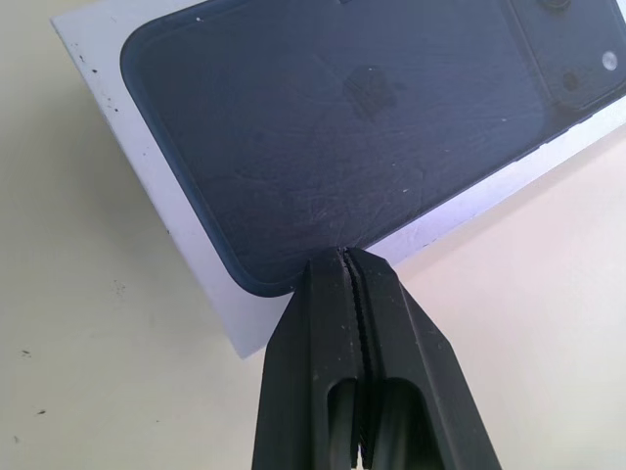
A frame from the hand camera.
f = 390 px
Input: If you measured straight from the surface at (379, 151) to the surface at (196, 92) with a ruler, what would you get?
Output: 4.9 centimeters.
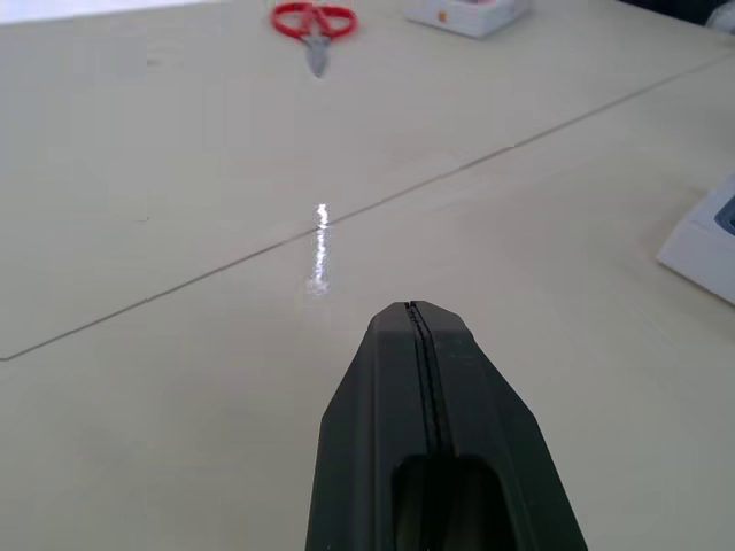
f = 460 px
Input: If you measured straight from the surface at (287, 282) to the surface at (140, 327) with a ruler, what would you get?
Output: 6.4 centimeters.
